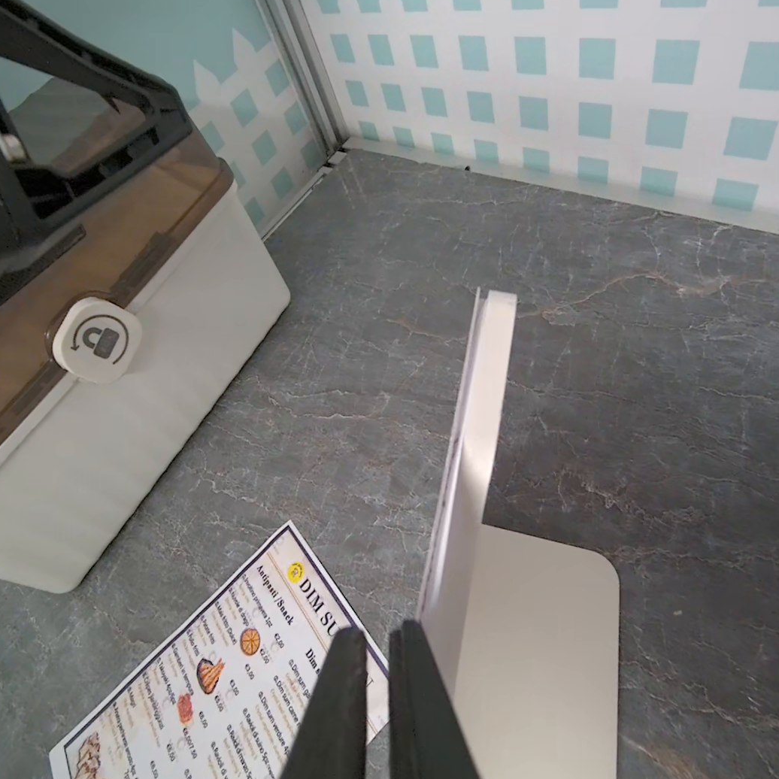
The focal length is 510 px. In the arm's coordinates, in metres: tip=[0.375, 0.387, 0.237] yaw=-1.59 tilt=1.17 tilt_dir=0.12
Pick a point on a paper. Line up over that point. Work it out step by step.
Paper: pixel (166, 770)
Spot straight below the gripper: (511, 768)
Error right in the image: about -0.208 m
Error up in the image: about 0.002 m
Image right, in the arm's axes = (cos(yaw), sin(yaw)) = (cos(-1.59), sin(-1.59)) = (-0.019, -1.000)
Image up, in the arm's axes = (-sin(yaw), cos(yaw)) = (1.000, -0.019)
Move = error right * image right + error up * image up = -0.208 * (-0.019, -1.000) + 0.002 * (1.000, -0.019) = (0.006, 0.208) m
Goal = tip + move = (0.375, 0.387) + (0.006, 0.208) = (0.381, 0.595) m
Length of the move = sqrt(0.006^2 + 0.208^2) = 0.208 m
Lined up before moving (within 0.02 m)? 0.208 >= 0.02, so no
